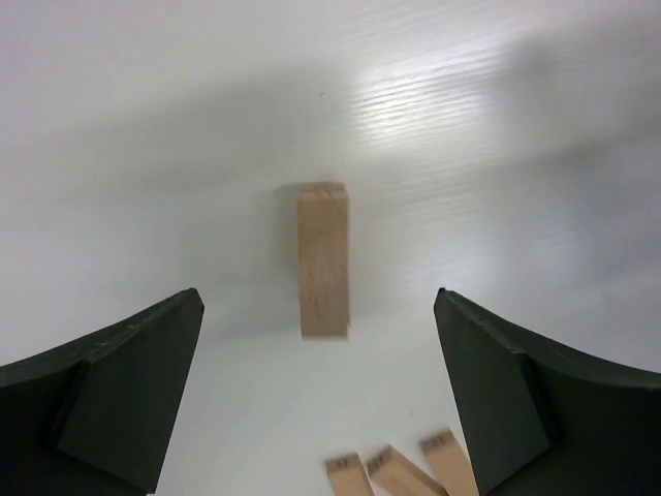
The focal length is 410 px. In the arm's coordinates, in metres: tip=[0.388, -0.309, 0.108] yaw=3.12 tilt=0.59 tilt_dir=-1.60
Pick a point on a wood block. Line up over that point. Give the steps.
Wood block: at (322, 200)
Spot straight below the gripper: (319, 257)
Offset right in the image ≈ 0.002 m
Offset up in the image ≈ 0.028 m
Image right, in the arm's axes = (cos(yaw), sin(yaw)) = (cos(3.12), sin(3.12)) = (-1.000, 0.022)
Image up, in the arm's axes = (-sin(yaw), cos(yaw)) = (-0.022, -1.000)
Move = offset right × image right + offset up × image up = 0.002 × (-1.000, 0.022) + 0.028 × (-0.022, -1.000) = (-0.003, -0.028) m
Goal = tip + move = (0.388, -0.309) + (-0.003, -0.028) = (0.385, -0.337) m
Distance to move = √((-0.003)² + (-0.028)²) = 0.028 m
Already lined up (within 0.02 m)? 0.028 ≥ 0.02, so no
